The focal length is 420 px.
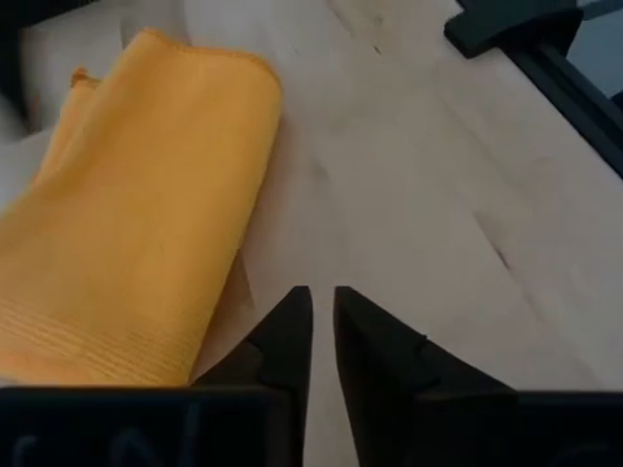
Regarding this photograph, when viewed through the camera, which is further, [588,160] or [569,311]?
[588,160]

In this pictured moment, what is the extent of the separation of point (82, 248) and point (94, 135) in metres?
0.051

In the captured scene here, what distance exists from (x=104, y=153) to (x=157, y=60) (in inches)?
2.23

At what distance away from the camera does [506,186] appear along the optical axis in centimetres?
17.2

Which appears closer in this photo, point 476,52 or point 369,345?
point 369,345

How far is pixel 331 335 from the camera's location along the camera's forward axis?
5.97 inches

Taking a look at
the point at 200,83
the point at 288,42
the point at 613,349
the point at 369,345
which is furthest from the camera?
the point at 288,42

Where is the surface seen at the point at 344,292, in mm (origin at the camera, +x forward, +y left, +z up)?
(101, -8, -14)

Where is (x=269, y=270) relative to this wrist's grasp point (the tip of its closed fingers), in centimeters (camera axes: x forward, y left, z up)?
(5.9, 2.2, 0.5)

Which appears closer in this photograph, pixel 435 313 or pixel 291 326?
pixel 291 326

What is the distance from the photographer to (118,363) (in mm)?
142

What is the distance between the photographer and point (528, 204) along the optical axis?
16.6 centimetres

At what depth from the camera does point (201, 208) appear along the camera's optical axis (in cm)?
16.3

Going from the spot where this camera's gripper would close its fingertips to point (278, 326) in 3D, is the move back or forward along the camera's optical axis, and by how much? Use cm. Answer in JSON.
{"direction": "back", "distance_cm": 3.0}

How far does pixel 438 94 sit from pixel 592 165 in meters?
0.072

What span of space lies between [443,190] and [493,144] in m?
0.032

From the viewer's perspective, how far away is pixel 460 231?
0.540 feet

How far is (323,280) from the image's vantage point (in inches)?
6.42

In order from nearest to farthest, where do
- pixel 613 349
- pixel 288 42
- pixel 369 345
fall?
pixel 369 345
pixel 613 349
pixel 288 42

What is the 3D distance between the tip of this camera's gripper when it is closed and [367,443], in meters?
0.037

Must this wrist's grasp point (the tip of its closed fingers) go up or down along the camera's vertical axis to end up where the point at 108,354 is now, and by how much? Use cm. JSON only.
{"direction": "down", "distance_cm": 2.2}

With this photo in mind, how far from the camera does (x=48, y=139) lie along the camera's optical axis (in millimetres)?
233

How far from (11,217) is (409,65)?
0.194 metres

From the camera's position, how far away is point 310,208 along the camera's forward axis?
181 mm

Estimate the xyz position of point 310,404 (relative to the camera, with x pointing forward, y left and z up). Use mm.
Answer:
(141, 0, -57)

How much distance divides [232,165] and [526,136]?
0.125 meters

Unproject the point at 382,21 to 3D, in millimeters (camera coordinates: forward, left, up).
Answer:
(238, -39, 119)
